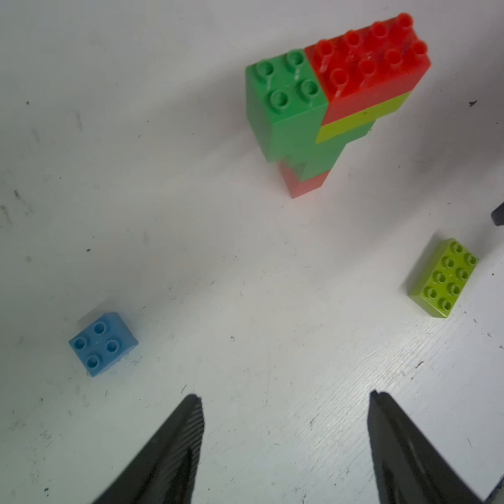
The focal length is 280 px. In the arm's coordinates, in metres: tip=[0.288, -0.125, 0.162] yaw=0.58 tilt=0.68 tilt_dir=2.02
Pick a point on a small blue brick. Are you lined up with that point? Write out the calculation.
Small blue brick: at (104, 343)
Going straight down, the gripper lands at: (272, 347)
Gap right in the image ≈ -0.126 m
Gap up in the image ≈ 0.008 m
Image right, in the arm's axes = (cos(yaw), sin(yaw)) = (cos(0.58), sin(0.58)) = (0.836, 0.548)
Image up, in the arm's axes = (-sin(yaw), cos(yaw)) = (-0.548, 0.836)
Move = gap right × image right + gap up × image up = -0.126 × (0.836, 0.548) + 0.008 × (-0.548, 0.836) = (-0.110, -0.062) m
Target = tip + move = (0.288, -0.125) + (-0.110, -0.062) = (0.178, -0.187) m
Distance to move = √((-0.110)² + (-0.062)²) = 0.126 m
Lined up (within 0.02 m)? 0.126 ≥ 0.02, so no
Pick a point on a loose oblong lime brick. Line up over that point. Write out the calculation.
Loose oblong lime brick: at (442, 280)
Going straight down, the gripper lands at: (272, 347)
Gap right in the image ≈ 0.154 m
Gap up in the image ≈ 0.054 m
Image right, in the arm's axes = (cos(yaw), sin(yaw)) = (cos(0.58), sin(0.58)) = (0.836, 0.548)
Image up, in the arm's axes = (-sin(yaw), cos(yaw)) = (-0.548, 0.836)
Move = gap right × image right + gap up × image up = 0.154 × (0.836, 0.548) + 0.054 × (-0.548, 0.836) = (0.099, 0.130) m
Target = tip + move = (0.288, -0.125) + (0.099, 0.130) = (0.387, 0.005) m
Distance to move = √(0.099² + 0.130²) = 0.163 m
Lined up already (within 0.02 m)? 0.163 ≥ 0.02, so no
